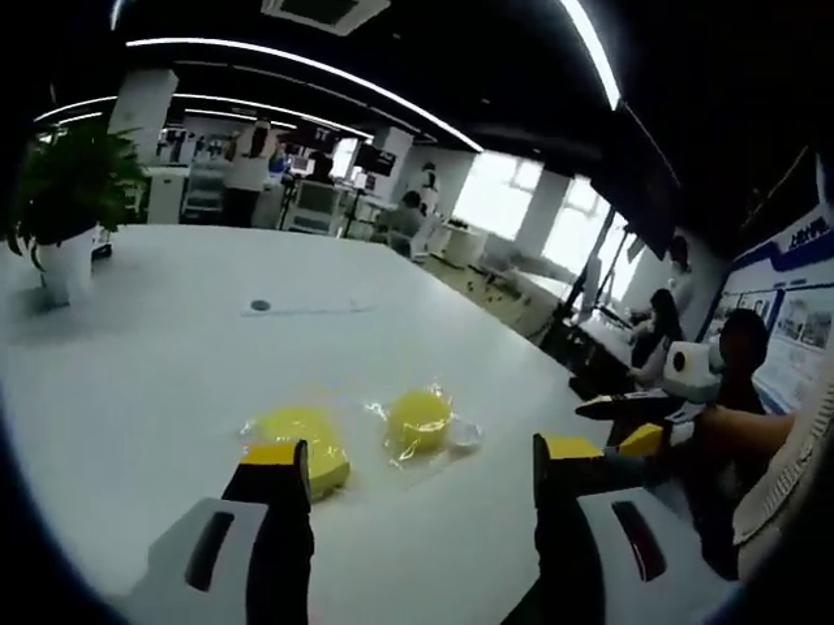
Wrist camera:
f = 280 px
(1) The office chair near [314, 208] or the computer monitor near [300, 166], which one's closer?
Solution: It's the office chair.
